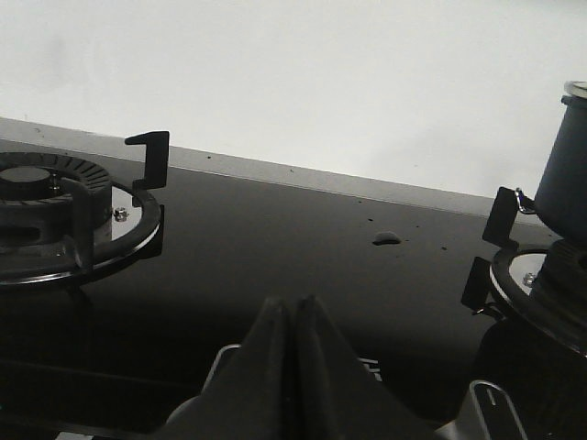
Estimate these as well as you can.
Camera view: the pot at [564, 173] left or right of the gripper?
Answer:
right
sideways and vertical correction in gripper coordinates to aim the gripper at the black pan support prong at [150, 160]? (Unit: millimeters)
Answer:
117 mm left, 30 mm down
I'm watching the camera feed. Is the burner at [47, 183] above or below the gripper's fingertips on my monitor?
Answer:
above
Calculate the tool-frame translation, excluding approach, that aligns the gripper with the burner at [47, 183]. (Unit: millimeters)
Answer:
169 mm left, 28 mm down
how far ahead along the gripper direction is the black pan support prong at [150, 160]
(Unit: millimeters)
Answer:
276 mm
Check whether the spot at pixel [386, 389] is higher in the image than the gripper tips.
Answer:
no
